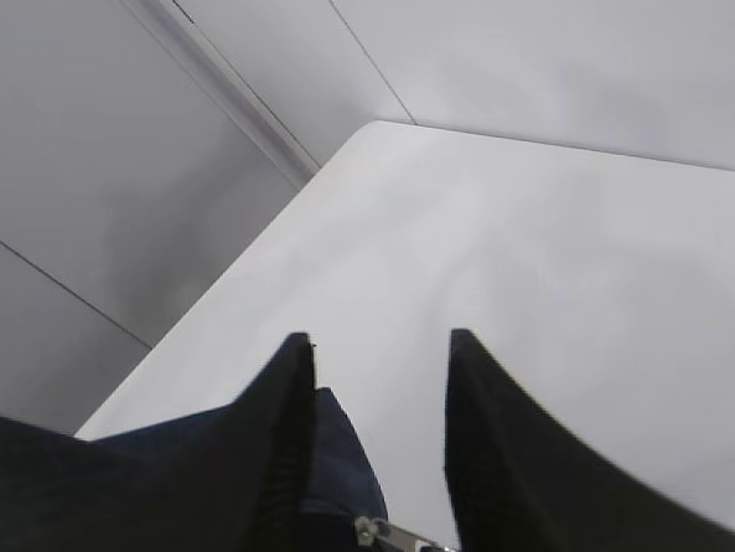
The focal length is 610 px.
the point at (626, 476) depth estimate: 2.9 in
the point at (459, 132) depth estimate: 23.9 in
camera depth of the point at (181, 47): 40.5 in
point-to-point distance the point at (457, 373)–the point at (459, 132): 21.1 in
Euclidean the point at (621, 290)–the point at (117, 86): 35.9 in
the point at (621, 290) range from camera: 14.8 in
